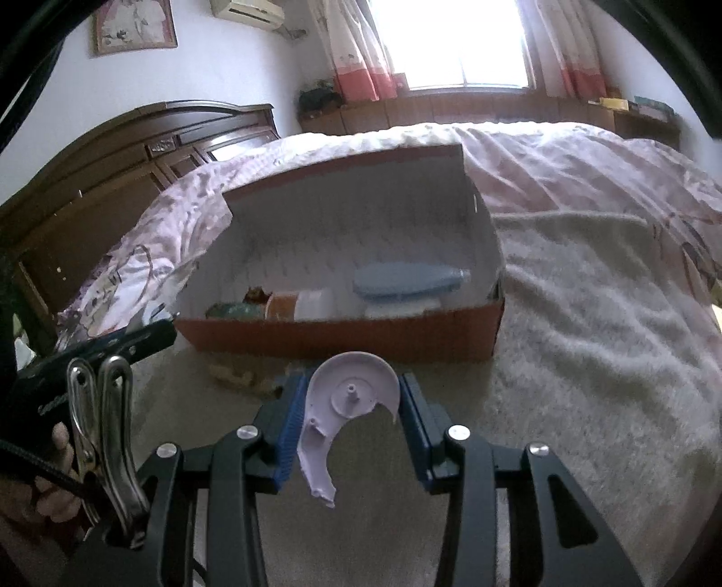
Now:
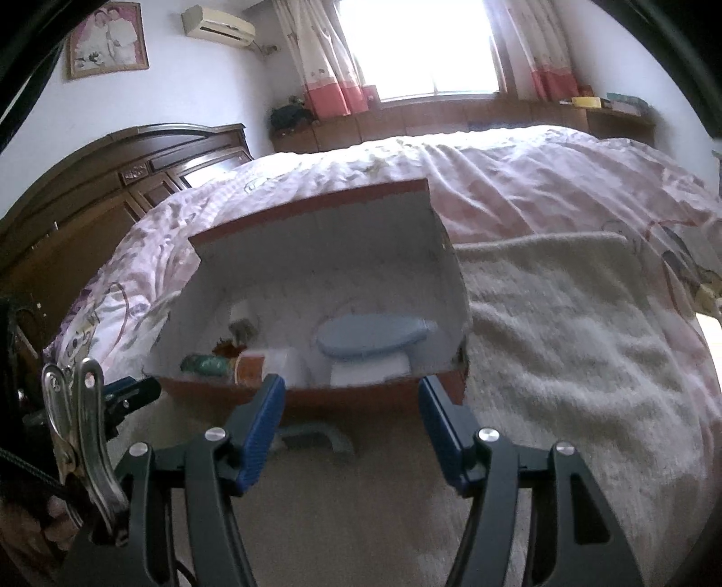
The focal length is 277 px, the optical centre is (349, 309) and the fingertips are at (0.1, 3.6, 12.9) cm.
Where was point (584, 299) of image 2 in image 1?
[607, 271]
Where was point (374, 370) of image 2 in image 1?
[410, 306]
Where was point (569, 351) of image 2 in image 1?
[594, 315]
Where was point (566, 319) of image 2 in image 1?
[590, 286]
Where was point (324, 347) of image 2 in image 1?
[359, 287]
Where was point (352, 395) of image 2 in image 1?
[389, 326]
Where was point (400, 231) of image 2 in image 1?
[434, 194]
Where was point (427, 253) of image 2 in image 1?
[458, 216]
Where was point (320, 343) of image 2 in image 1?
[354, 284]
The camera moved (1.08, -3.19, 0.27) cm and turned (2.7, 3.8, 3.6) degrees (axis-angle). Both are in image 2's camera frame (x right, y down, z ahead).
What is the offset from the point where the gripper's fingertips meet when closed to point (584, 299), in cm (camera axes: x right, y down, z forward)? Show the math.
Same point in image 1: (607, 271)
Lens distortion: too large to triangulate
Estimated depth ≈ 18.6 cm
Right of the camera ≈ 21.7 cm
Down from the camera ≈ -0.9 cm
Offset = (right, down, depth) − fingertips = (21.7, -0.9, 18.6) − (0.1, 3.6, 12.9) = (21.6, -4.5, 5.7) cm
Would the fingertips close on that exact spot? no
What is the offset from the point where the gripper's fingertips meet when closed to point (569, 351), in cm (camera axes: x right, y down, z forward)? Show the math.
Same point in image 1: (594, 315)
Lens distortion: too large to triangulate
Estimated depth ≈ 16.1 cm
Right of the camera ≈ 16.9 cm
Down from the camera ≈ 3.3 cm
Offset = (right, down, depth) − fingertips = (16.9, 3.3, 16.1) − (0.1, 3.6, 12.9) = (16.8, -0.3, 3.2) cm
Would the fingertips close on that exact spot? no
